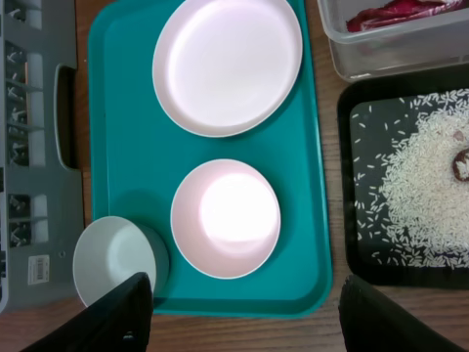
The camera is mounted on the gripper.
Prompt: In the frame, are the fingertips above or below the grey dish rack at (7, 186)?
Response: below

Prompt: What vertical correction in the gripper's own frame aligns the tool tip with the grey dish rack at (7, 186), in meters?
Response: 0.089 meters down

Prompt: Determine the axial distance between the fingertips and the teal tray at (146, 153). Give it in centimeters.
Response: 31.6 centimeters

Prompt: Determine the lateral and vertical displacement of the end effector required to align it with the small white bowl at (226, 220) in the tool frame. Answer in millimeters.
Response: 22 millimeters to the left, 123 millimeters down

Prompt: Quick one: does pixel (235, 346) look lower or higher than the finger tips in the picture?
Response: lower

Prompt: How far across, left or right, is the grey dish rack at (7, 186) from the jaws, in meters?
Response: 0.270 meters to the left

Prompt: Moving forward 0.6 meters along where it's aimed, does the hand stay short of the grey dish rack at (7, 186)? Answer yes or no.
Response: no

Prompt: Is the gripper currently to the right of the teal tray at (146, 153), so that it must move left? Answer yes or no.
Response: yes

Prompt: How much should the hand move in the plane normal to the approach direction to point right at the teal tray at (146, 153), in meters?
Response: 0.131 meters to the left, 0.075 meters down

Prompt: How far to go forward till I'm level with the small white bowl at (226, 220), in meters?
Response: 0.231 meters

